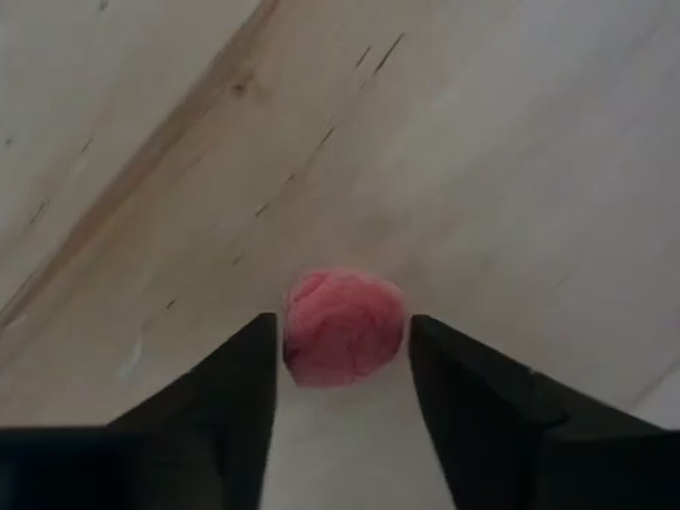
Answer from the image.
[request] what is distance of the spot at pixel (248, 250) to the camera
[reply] Roughly 11.9 cm.
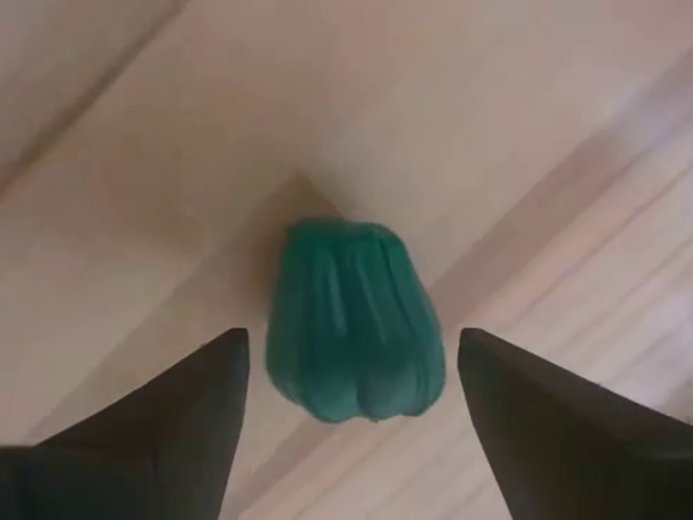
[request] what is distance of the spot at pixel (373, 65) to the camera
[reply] Roughly 12.1 cm.
